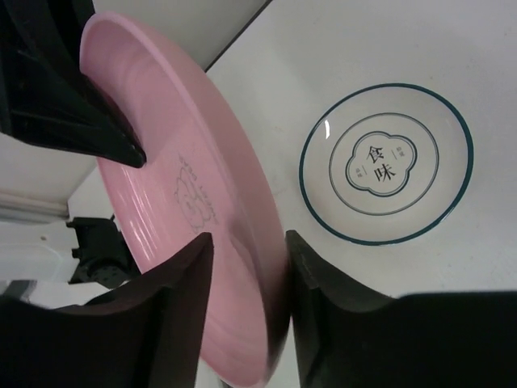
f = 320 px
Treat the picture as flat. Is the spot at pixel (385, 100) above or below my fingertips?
above

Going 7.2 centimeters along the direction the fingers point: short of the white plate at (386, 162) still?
yes

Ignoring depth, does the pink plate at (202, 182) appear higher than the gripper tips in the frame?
yes

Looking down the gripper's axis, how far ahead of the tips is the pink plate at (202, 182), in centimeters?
3.5

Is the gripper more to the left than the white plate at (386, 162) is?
yes

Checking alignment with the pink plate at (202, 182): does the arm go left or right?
left

